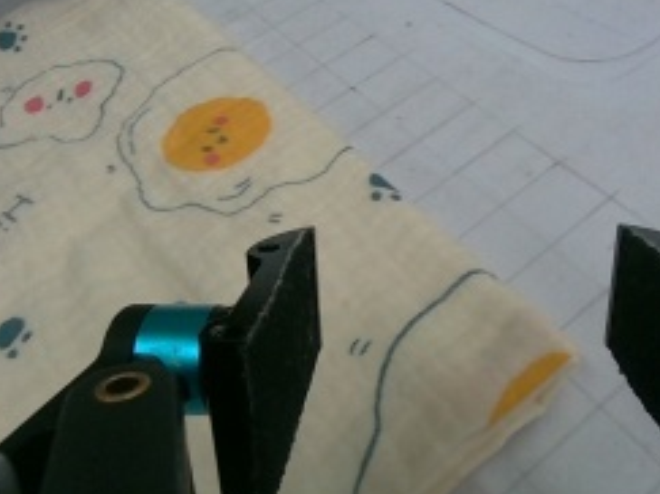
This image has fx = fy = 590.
Question: In this picture, how far from the camera is the spot at pixel (x=492, y=278)?
(1) 0.150 m
(2) 0.041 m
(3) 0.288 m
(4) 0.078 m
Answer: (1)

Question: Is the spot at pixel (x=4, y=28) nearer the camera than the spot at pixel (x=80, y=264), or is it the reverse?
(1) the spot at pixel (x=4, y=28)
(2) the spot at pixel (x=80, y=264)
Answer: (2)

Question: If I'm looking through this camera, how far away is the spot at pixel (x=560, y=237)?
(1) 0.111 m
(2) 0.079 m
(3) 0.217 m
(4) 0.155 m
Answer: (4)

